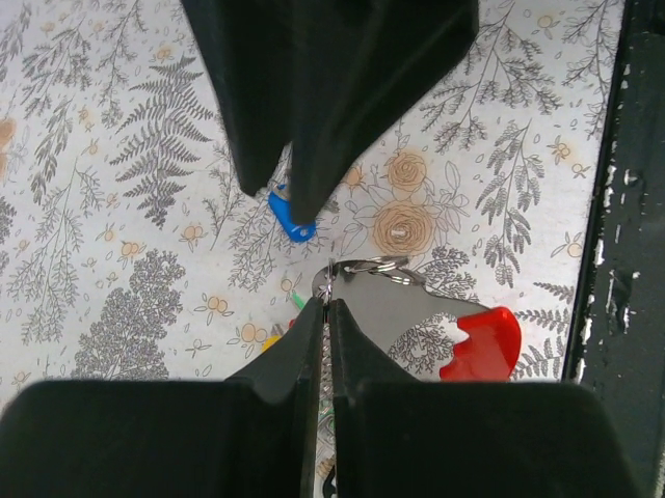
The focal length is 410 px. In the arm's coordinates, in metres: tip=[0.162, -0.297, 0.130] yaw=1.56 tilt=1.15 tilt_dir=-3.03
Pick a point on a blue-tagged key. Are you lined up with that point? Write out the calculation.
Blue-tagged key: pixel (277, 199)
Where the gripper would land if lowered straight down: (377, 328)
Error right in the image ≈ -0.069 m
Error up in the image ≈ 0.093 m
Image right, in the arm's axes = (cos(yaw), sin(yaw)) = (cos(1.56), sin(1.56)) = (0.011, 1.000)
Image up, in the arm's axes = (-sin(yaw), cos(yaw)) = (-1.000, 0.011)
Move = error right × image right + error up × image up = -0.069 × (0.011, 1.000) + 0.093 × (-1.000, 0.011) = (-0.094, -0.068) m
New position = tip + move = (0.162, -0.297) + (-0.094, -0.068) = (0.068, -0.365) m
Distance to move = √((-0.094)² + (-0.068)²) = 0.116 m
Lined up (within 0.02 m)? 0.116 ≥ 0.02, so no
